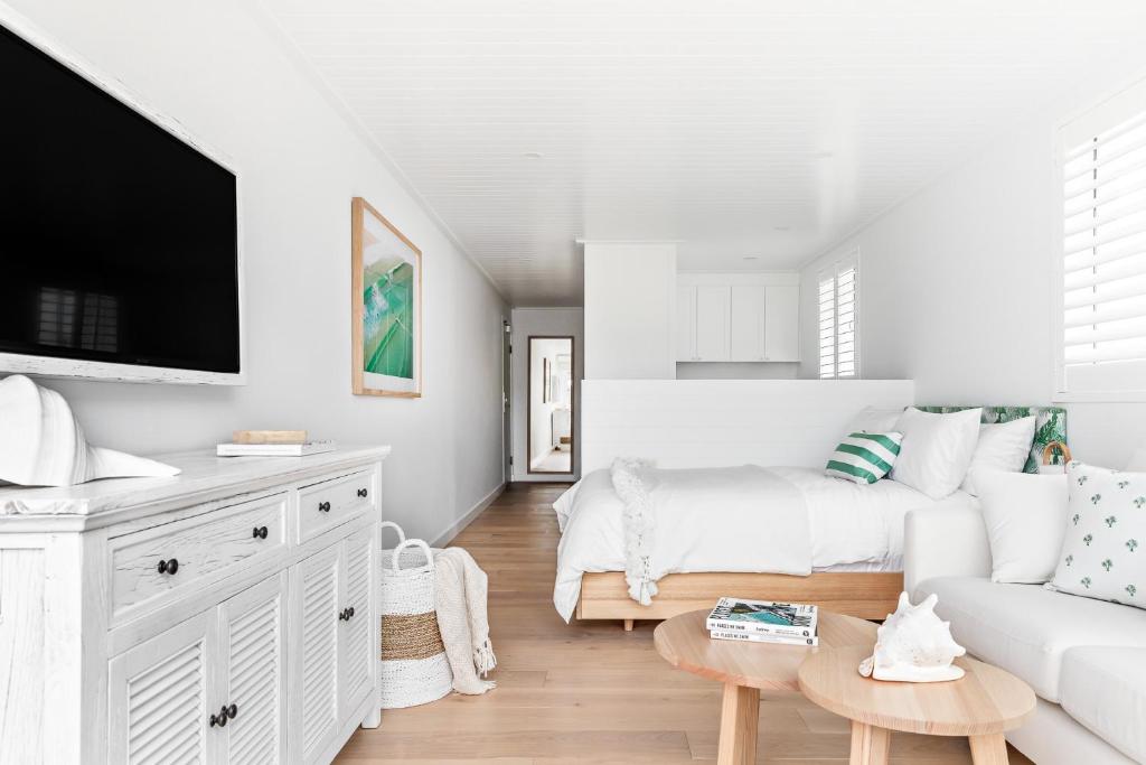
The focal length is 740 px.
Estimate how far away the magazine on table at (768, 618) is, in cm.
195.9
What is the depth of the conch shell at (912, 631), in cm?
155.8
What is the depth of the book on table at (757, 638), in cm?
192.3
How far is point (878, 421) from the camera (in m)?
4.430
